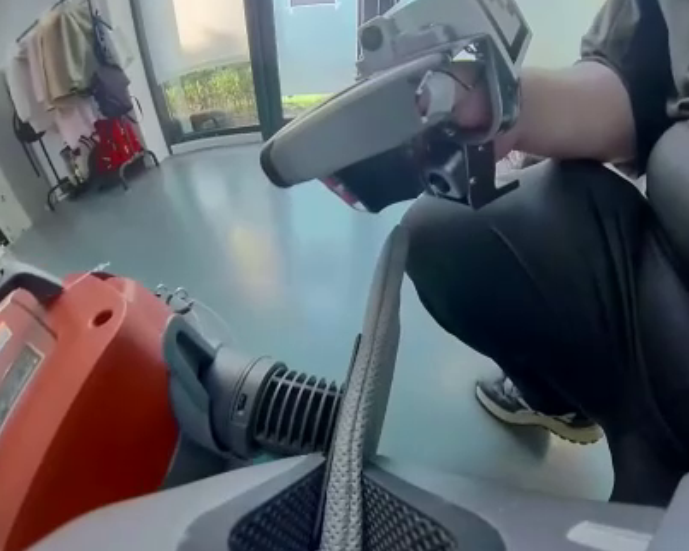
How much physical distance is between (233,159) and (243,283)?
1347 millimetres

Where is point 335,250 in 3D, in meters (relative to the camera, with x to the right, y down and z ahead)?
(-0.029, -0.087, 0.910)

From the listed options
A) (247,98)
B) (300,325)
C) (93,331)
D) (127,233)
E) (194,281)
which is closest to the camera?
(93,331)

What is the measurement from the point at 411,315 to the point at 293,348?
33.0 centimetres

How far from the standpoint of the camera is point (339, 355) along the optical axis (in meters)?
0.59

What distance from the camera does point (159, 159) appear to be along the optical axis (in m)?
1.91

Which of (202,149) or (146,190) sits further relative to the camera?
(202,149)

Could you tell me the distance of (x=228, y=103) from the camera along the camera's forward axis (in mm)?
1910

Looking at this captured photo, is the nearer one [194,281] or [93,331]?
[93,331]

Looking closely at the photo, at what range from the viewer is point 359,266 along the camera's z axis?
2.781 feet

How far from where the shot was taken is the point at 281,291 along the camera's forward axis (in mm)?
756

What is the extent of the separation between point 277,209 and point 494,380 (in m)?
1.04

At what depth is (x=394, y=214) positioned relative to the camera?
112.2 cm

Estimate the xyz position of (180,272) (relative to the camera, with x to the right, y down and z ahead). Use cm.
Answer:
(-57.2, -2.7, 82.2)

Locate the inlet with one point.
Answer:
[284,408]

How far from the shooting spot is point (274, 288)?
0.77 meters

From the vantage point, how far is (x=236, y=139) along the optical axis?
2.01 metres

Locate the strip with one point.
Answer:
[359, 411]

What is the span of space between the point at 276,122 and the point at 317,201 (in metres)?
1.25
